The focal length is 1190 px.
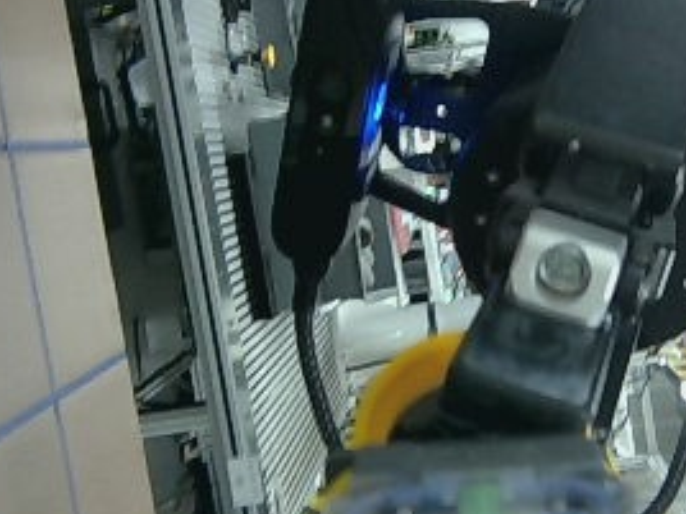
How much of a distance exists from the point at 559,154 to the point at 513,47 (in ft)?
0.153

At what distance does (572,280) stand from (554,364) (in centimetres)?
2.3

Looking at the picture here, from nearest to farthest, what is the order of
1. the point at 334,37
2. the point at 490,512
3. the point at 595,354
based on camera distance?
the point at 490,512
the point at 595,354
the point at 334,37

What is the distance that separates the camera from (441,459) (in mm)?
293

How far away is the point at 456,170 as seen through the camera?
0.301m

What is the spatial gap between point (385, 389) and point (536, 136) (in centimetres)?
8.1

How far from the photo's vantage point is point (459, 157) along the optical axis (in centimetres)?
30.5

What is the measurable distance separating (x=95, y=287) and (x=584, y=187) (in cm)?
99.5

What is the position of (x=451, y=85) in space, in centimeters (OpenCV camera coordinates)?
(3.5, -5.4, 37.4)

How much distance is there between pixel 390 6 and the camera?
368 mm

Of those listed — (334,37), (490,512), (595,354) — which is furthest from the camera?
(334,37)

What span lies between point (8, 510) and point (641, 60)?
0.798m

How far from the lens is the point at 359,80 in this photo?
1.230 feet

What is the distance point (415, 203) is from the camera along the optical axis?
15.31 inches

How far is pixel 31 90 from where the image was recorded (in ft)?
3.787

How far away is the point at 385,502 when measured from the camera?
11.29 inches

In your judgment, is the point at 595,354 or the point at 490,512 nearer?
the point at 490,512

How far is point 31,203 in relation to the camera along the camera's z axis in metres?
1.124

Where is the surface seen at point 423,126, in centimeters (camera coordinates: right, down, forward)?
(2.7, -4.3, 39.2)

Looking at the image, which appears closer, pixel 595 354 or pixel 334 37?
pixel 595 354

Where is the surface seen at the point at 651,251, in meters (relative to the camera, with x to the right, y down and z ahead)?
(0.086, -0.001, 0.325)

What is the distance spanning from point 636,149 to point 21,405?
0.827 meters
